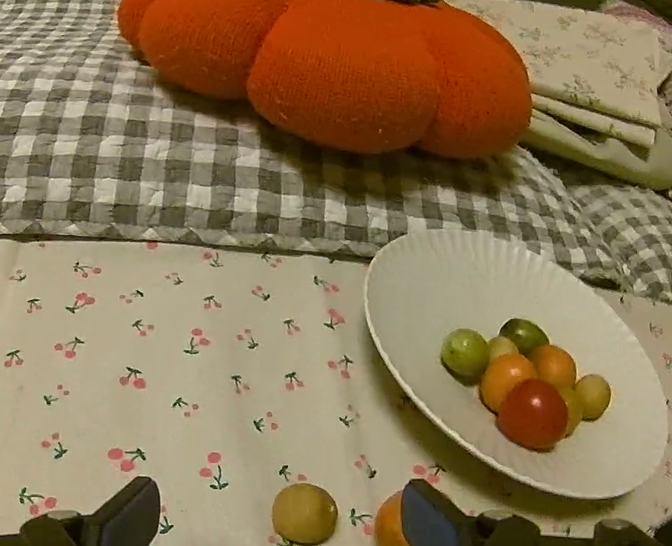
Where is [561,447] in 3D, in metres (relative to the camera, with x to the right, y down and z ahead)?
(0.129, 0.093, 0.278)

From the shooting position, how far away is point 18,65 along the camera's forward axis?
0.371m

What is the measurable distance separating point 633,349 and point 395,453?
20.0cm

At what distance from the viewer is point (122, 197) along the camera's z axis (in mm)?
328

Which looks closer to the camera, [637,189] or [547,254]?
[547,254]

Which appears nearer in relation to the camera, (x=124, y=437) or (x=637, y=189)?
(x=124, y=437)

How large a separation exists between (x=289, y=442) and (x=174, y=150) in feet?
0.681

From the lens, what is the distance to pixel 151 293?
310 mm

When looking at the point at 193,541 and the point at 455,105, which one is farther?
the point at 455,105

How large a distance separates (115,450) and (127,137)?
0.211 metres

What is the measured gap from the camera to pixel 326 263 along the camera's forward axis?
36.6 centimetres

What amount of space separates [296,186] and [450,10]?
9.46 inches

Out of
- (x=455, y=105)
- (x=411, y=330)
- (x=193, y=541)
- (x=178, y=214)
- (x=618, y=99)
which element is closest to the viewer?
(x=193, y=541)

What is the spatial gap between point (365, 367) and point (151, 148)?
19.8cm

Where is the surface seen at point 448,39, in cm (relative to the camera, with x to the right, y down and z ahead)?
(8.7, -17.8, 38.3)

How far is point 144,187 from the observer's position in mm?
334

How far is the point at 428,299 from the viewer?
0.343m

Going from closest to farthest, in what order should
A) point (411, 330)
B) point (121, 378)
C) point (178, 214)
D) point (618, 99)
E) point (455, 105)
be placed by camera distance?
point (121, 378)
point (411, 330)
point (178, 214)
point (455, 105)
point (618, 99)

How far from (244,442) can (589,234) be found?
37.3 centimetres

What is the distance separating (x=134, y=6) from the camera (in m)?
0.386

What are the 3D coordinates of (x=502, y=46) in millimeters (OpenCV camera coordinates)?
(148, -202, 437)

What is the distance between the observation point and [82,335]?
27.2 cm

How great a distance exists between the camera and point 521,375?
0.289 metres
